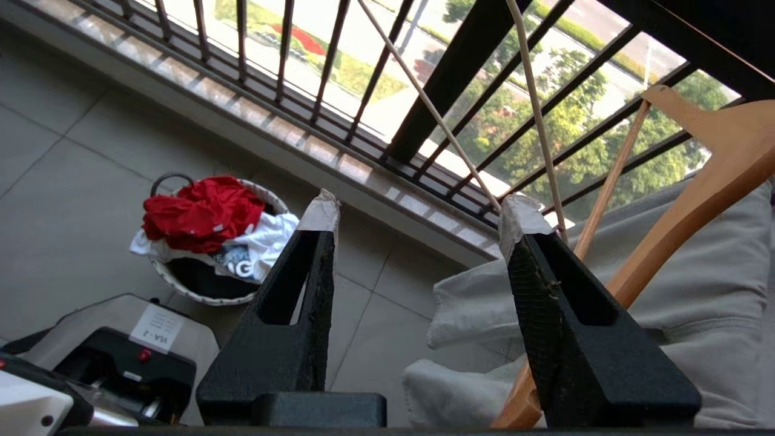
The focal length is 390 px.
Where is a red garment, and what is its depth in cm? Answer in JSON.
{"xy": [197, 218], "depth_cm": 96.5}
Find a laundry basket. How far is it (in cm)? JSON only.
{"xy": [275, 206], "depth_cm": 116.2}
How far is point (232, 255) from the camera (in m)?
1.040
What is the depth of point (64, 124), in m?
1.360
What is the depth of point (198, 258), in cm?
103.9
